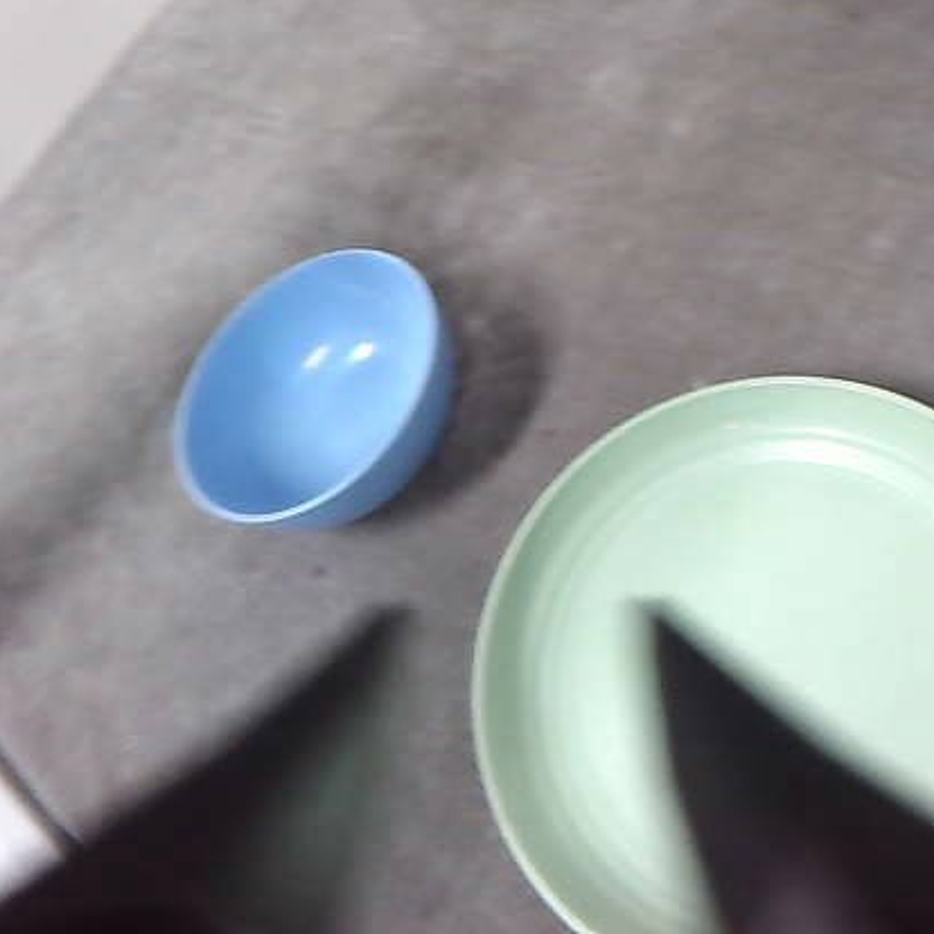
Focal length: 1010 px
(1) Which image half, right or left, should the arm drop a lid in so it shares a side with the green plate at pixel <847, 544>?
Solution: right
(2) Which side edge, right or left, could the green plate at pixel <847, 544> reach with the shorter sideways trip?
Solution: right
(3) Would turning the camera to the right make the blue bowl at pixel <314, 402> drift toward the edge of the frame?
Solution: yes
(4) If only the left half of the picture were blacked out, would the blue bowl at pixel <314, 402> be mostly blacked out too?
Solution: yes
